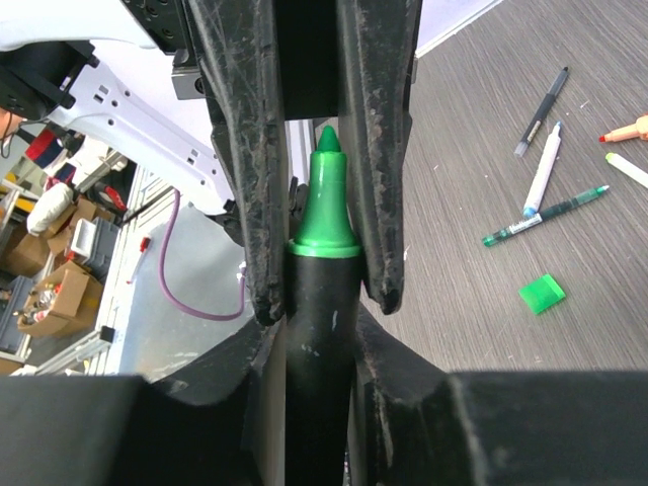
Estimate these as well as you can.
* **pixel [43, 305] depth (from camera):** 276 centimetres.
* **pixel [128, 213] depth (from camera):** 110 centimetres.
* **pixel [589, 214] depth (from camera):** 40 centimetres.
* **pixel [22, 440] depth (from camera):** 3 centimetres.
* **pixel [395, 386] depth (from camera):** 7 centimetres.
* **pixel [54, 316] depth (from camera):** 266 centimetres.
